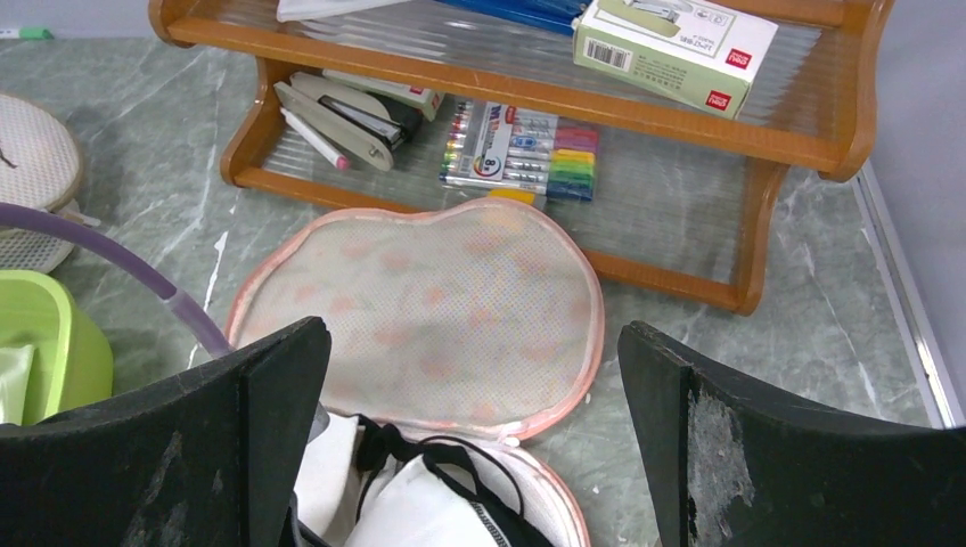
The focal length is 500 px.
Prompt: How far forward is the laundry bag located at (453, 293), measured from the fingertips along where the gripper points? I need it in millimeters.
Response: 168 millimeters

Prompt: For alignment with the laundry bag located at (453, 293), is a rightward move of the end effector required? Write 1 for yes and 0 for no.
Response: 0

